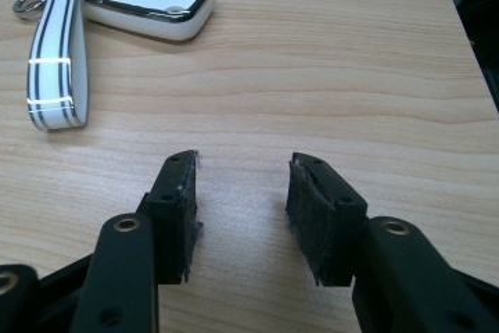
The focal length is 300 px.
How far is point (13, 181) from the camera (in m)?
0.115
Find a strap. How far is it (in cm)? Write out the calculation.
Pixel: (56, 65)
Opposite edges: (28, 65), (86, 65)
Apparent span = 86 - 28 = 58 px
Actual span: about 2.4 cm
Depth = focal length * actual span / apparent span = 300 * 2.4 / 58 = 12.4 cm
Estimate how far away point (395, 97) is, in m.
0.140
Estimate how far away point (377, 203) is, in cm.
11.3
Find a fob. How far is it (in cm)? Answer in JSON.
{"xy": [151, 15], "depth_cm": 14.5}
